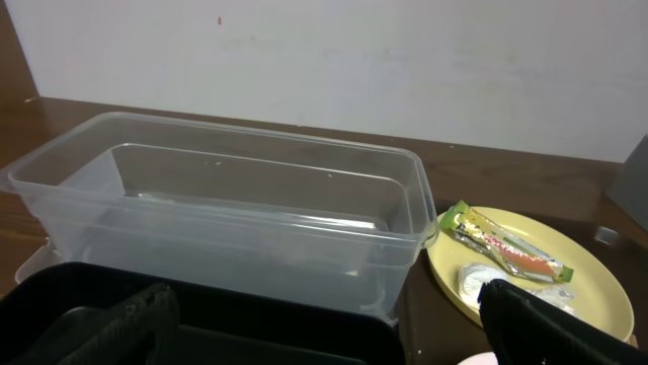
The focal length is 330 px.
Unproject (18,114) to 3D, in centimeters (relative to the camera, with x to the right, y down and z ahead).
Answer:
(-51.1, -11.4, 54.1)

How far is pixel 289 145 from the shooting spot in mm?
328

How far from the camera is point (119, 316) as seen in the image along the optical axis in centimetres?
7.1

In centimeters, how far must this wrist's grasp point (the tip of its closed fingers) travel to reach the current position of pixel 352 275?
16.2

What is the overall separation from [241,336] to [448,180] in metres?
0.366

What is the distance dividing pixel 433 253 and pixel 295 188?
0.160 m

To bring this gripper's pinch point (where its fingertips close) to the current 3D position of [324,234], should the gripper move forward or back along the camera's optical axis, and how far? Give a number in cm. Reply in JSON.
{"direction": "forward", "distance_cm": 12.7}

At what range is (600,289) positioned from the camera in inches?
12.42

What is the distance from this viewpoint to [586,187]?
20.58 inches

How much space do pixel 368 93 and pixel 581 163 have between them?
0.414 meters

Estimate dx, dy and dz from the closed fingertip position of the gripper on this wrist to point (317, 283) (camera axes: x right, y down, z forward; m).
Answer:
(-0.006, 0.046, 0.167)

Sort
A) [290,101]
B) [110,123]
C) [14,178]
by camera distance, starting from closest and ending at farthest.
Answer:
[14,178]
[110,123]
[290,101]

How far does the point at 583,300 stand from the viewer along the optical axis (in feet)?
1.025

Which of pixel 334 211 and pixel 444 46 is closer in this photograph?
pixel 334 211

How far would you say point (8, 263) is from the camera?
11.50 inches

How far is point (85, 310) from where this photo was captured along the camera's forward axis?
259 millimetres

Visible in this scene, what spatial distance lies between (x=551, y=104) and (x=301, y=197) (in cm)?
48.5

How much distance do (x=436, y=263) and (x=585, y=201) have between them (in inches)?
12.65

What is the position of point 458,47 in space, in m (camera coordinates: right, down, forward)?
(0.210, -0.217, 0.522)

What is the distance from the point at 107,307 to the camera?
260mm

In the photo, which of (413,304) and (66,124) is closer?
(413,304)

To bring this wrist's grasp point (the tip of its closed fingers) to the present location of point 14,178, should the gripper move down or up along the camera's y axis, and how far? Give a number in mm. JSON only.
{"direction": "up", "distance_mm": 37}

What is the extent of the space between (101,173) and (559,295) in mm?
465

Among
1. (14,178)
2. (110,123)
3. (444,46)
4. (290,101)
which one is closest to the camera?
(14,178)

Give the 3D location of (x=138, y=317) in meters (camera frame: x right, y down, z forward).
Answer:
(-0.044, 0.032, 0.077)

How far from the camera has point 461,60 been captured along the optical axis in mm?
533

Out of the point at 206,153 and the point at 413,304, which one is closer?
the point at 413,304
